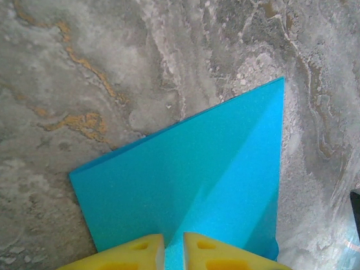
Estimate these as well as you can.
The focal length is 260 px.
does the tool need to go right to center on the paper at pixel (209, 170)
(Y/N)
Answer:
Y
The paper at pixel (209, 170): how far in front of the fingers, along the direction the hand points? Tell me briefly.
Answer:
About 1.6 cm, forward only.
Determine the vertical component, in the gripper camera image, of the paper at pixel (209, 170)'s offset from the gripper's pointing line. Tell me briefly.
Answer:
Should be 2.3 cm up.
